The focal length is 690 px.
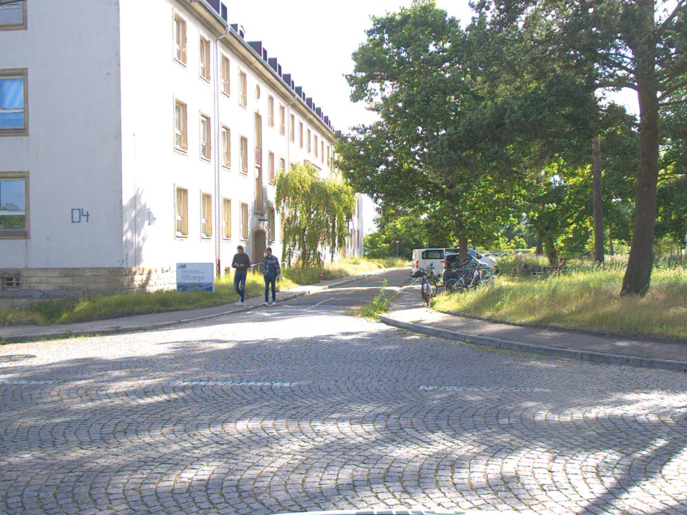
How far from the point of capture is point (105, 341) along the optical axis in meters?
13.7

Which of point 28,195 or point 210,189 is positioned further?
point 210,189

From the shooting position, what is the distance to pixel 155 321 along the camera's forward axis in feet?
58.3

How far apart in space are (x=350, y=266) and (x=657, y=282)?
42.2m

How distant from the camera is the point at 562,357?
1075 cm

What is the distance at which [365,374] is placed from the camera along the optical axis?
8.93 meters

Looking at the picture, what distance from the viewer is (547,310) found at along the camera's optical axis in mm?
14894

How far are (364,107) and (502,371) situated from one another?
2808 centimetres

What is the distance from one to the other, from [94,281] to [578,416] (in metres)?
21.1

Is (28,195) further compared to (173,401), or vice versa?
(28,195)

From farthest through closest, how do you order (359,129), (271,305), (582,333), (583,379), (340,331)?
(359,129) → (271,305) → (340,331) → (582,333) → (583,379)

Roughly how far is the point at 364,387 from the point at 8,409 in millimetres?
3690

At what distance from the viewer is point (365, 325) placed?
15.6 meters

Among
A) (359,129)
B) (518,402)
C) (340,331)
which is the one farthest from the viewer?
(359,129)

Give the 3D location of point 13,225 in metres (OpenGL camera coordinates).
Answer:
(-12.84, 1.17, -27.60)

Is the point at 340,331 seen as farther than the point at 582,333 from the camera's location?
Yes

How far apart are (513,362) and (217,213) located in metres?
25.7

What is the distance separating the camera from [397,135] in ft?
98.5

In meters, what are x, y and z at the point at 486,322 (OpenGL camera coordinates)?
(3.05, -1.34, -14.71)

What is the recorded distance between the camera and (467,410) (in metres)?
6.58

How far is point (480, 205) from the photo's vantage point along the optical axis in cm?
3259

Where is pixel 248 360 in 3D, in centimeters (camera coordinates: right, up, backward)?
(-142, -146, -1043)

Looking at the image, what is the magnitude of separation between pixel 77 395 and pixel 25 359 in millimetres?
3394
